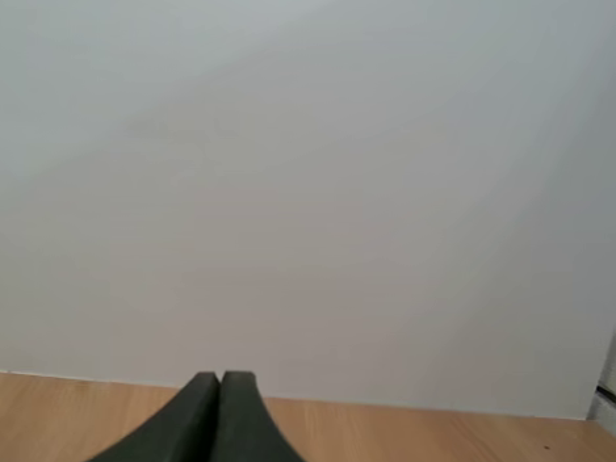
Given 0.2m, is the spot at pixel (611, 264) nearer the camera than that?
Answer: nope
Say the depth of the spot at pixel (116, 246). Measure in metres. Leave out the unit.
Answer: 0.453
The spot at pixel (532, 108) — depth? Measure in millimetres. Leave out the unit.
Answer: 479
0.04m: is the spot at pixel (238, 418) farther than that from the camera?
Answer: yep
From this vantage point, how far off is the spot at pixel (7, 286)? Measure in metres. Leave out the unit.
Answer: 0.447
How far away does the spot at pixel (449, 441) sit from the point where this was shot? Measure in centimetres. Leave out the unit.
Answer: 46.8
